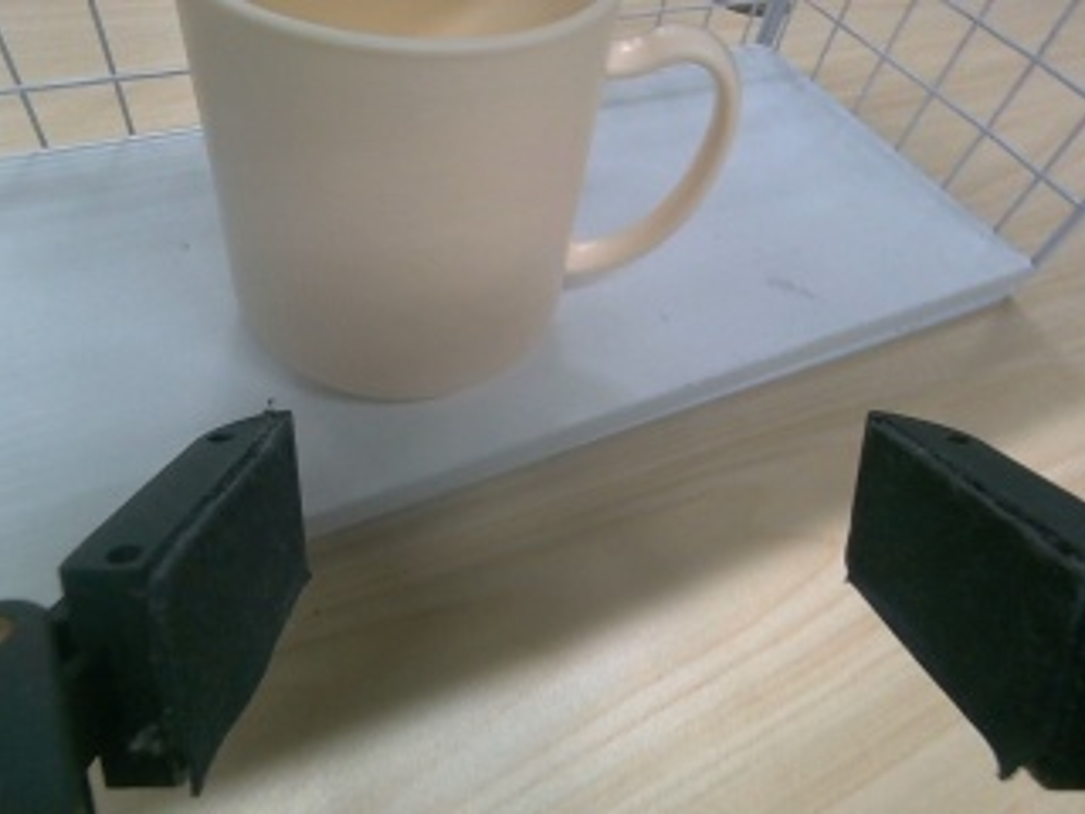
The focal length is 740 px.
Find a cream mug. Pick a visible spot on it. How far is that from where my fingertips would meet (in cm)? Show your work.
Where the fingertips would meet: at (564, 456), depth: about 11.4 cm
Cream mug: at (408, 188), depth: about 13.2 cm
Forward = object depth - fingertip depth = 13.2 - 11.4 = 1.8 cm
Right of the fingertips: about -2.6 cm
Down from the fingertips: about -4.7 cm
Straight-line distance = sqrt(forward^2 + right^2 + down^2) = sqrt(1.8^2 + (-2.6)^2 + (-4.7)^2) = 5.7 cm
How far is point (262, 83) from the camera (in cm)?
12.0
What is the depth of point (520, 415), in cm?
18.5
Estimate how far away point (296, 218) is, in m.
0.14
